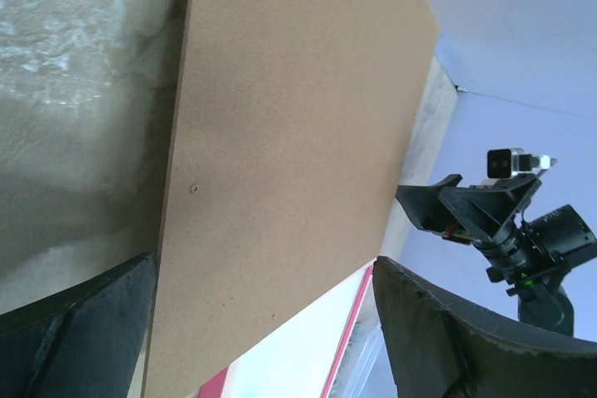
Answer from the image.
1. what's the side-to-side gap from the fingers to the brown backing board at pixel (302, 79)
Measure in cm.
1.9 cm to the right
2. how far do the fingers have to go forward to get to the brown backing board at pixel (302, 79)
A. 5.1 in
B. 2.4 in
A
